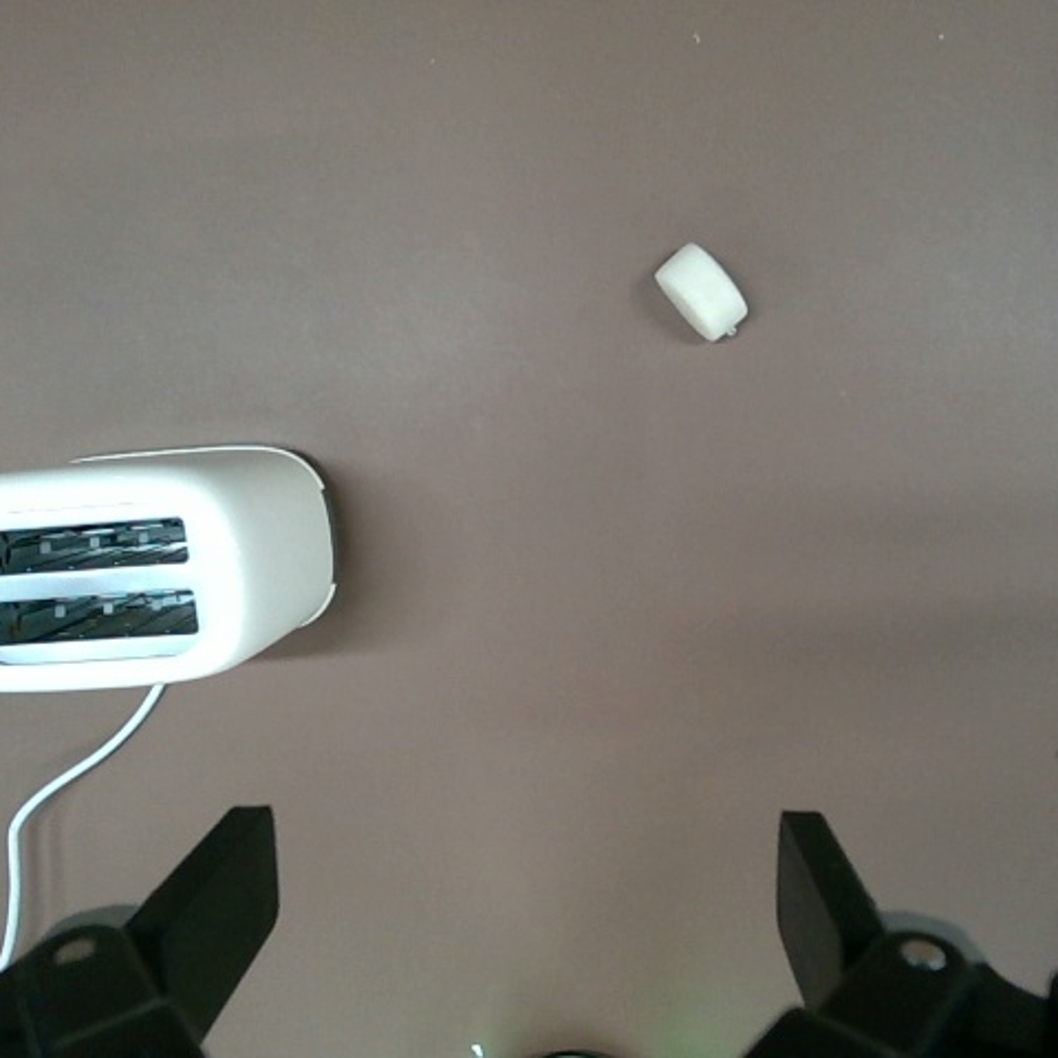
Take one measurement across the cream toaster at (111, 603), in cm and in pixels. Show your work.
True size ≈ 13.1 cm
Edge pixels: (92, 464), (124, 687)
Size in the image = sqrt((124 - 92)^2 + (687 - 464)^2) = 225 px
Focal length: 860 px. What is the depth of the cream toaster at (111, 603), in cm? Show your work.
Distance from the camera = focal length * true size / size in the image = 860 * 13.1 / 225 = 50.1 cm
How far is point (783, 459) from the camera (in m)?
0.617
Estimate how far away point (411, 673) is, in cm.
65.0
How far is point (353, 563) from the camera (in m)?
0.639
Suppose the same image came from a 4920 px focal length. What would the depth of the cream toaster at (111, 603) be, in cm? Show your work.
Distance from the camera = focal length * true size / size in the image = 4920 * 13.1 / 225 = 286.5 cm
